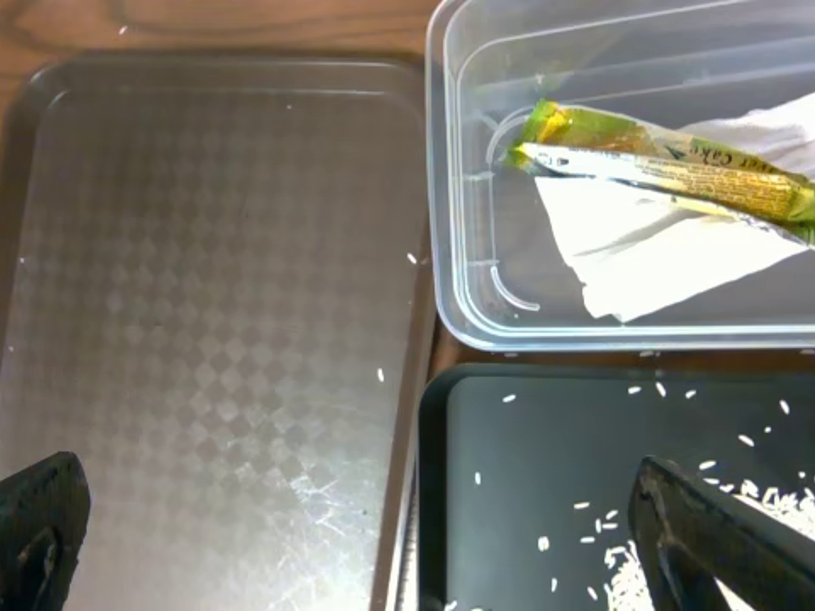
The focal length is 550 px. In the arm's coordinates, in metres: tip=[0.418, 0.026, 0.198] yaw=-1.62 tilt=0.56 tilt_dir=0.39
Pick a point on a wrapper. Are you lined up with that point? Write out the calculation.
Wrapper: pixel (680, 162)
Going straight down, the gripper lands at: (455, 398)
Offset right in the picture ~ 0.102 m
Offset up in the picture ~ 0.108 m
Picture right, in the arm's axes = (cos(yaw), sin(yaw)) = (cos(-1.62), sin(-1.62)) = (-0.049, -0.999)
Picture up, in the arm's axes = (-sin(yaw), cos(yaw)) = (0.999, -0.049)
Move = offset right * picture right + offset up * picture up = 0.102 * (-0.049, -0.999) + 0.108 * (0.999, -0.049) = (0.103, -0.107) m
Target = tip + move = (0.418, 0.026) + (0.103, -0.107) = (0.521, -0.081) m
Distance to move = sqrt(0.103**2 + (-0.107)**2) = 0.149 m
Lined up (within 0.02 m)? 0.149 >= 0.02, so no
